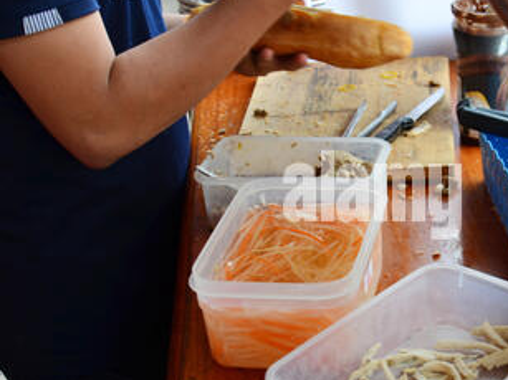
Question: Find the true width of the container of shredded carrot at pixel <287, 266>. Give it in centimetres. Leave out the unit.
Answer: 13.5

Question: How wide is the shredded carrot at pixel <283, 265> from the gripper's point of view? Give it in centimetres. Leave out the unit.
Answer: 11.1

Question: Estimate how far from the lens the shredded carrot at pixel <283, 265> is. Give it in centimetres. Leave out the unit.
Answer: 102.1

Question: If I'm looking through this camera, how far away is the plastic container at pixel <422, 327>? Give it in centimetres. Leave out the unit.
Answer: 101.6

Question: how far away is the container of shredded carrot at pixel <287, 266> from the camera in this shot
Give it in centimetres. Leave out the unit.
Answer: 102.0

